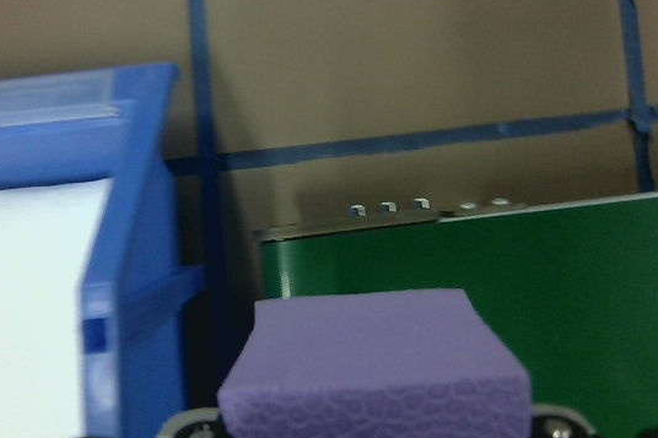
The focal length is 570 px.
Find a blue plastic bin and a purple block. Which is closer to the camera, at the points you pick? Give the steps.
Blue plastic bin: pixel (85, 125), depth ≈ 27.5 cm
Purple block: pixel (379, 379), depth ≈ 11.6 cm
Compare the depths: 11.6 < 27.5
Closer to the camera: purple block
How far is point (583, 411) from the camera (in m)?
0.251
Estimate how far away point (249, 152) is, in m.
0.324
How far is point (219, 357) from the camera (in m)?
0.318
